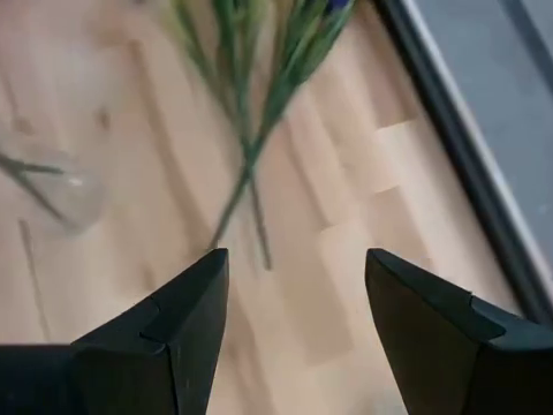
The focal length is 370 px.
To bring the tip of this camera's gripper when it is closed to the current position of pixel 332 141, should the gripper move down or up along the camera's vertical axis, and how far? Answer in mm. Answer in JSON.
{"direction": "up", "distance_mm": 75}

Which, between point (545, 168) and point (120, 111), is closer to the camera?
point (120, 111)

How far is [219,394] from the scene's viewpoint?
0.908 ft

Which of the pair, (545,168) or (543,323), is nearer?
(543,323)

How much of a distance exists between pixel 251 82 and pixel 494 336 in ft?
1.00

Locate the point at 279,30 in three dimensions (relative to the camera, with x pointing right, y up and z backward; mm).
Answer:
(3, 165, -347)

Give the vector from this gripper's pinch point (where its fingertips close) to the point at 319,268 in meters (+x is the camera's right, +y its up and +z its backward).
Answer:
(0.026, -0.031, -0.193)

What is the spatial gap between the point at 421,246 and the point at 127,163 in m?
0.25

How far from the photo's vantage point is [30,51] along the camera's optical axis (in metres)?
0.33

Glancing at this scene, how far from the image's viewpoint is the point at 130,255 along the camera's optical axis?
0.29 meters

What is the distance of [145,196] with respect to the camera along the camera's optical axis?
304 mm

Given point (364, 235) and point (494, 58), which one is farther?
point (494, 58)

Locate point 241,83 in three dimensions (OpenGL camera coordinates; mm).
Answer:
(-31, 109, -328)

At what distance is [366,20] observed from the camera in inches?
14.00

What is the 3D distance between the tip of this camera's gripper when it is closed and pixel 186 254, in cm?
20.5

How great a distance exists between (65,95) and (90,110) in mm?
27

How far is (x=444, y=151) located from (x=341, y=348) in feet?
0.63

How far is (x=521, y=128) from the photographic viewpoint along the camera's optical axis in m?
1.36

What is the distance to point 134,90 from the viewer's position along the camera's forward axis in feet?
1.06

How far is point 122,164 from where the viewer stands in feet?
1.01

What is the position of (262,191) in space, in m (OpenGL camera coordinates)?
(-0.012, 0.013, -0.312)

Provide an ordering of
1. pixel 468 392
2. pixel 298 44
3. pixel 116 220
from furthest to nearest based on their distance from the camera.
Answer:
pixel 298 44 → pixel 116 220 → pixel 468 392

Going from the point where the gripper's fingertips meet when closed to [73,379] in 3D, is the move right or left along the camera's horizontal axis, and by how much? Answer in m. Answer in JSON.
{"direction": "left", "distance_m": 0.027}

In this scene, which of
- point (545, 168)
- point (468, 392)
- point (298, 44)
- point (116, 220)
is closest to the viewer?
point (468, 392)

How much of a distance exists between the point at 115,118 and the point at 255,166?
0.416 ft

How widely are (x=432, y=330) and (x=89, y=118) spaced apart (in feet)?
1.06

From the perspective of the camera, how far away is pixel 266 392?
0.919 feet
